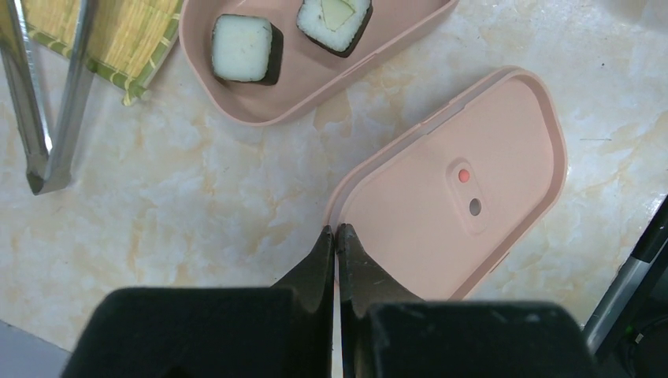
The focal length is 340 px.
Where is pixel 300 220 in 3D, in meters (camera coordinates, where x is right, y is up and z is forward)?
(-0.032, -0.026, 0.280)

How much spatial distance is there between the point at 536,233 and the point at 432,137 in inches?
5.57

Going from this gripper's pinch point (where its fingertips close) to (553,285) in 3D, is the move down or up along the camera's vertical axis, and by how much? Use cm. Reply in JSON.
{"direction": "down", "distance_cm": 5.4}

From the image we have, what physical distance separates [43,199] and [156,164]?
128 millimetres

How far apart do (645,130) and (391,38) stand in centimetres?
18.3

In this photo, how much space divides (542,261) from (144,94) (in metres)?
0.343

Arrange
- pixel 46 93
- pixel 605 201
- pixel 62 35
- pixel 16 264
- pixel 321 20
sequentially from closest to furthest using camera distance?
pixel 321 20, pixel 605 201, pixel 62 35, pixel 46 93, pixel 16 264

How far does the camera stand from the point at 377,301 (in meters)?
0.074

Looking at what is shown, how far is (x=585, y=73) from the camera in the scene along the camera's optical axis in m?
0.226

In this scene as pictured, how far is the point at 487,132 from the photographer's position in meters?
0.194

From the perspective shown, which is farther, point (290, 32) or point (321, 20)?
point (290, 32)

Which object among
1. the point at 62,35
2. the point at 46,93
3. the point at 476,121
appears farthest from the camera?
the point at 46,93

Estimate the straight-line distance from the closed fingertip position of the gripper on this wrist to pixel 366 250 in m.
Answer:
0.017

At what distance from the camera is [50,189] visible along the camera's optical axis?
0.289 meters

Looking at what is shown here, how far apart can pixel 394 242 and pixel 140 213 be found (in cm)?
24.8

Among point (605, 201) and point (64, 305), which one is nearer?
point (605, 201)

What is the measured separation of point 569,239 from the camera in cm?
24.9

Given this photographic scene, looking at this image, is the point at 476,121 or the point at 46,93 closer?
the point at 476,121

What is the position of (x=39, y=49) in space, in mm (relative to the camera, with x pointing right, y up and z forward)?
(-257, 120, 288)

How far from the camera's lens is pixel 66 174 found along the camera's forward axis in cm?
29.5

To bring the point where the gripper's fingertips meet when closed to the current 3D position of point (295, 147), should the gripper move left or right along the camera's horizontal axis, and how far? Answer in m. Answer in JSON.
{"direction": "left", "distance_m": 0.034}

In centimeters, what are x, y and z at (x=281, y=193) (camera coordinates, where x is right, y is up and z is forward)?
(-4.7, -0.4, 27.8)

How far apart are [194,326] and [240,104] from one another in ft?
0.821

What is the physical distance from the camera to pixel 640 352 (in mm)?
234

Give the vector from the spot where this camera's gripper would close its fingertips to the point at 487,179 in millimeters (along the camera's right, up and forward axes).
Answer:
(86, 25, 48)

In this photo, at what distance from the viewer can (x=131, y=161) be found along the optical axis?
29.5 centimetres

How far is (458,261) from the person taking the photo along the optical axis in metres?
0.189
